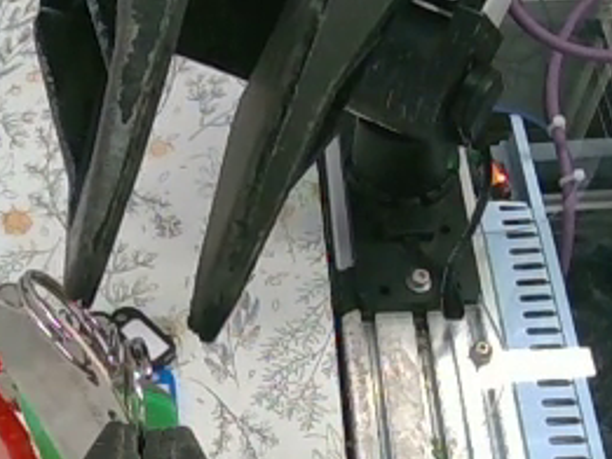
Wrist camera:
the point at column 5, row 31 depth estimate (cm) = 68.0
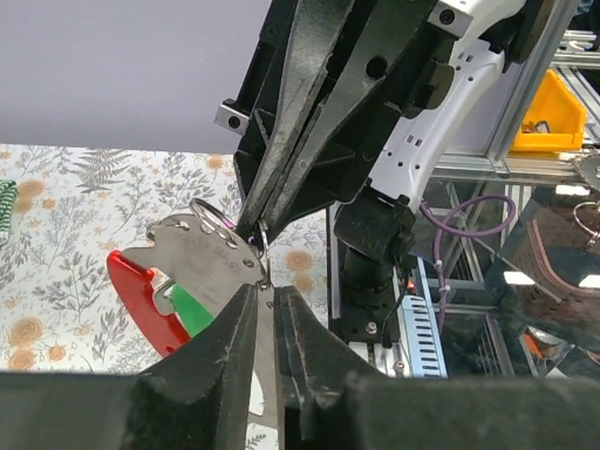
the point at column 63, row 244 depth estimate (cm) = 62.7
